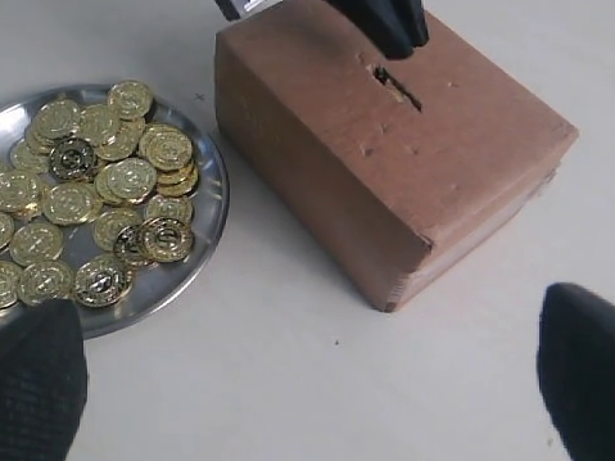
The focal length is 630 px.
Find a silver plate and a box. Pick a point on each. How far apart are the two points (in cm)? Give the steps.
Silver plate: at (162, 283), depth ≈ 41.3 cm
Box: at (407, 159), depth ≈ 35.8 cm
Offset across the image ≈ 17.1 cm
Depth offset = 41.3 - 35.8 = 5.5 cm
Total distance = √(offset across the image² + depth offset²) = √(17.1² + 5.5²) = 18.0 cm
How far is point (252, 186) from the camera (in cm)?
46.5
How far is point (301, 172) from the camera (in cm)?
40.1
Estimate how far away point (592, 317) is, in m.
0.101
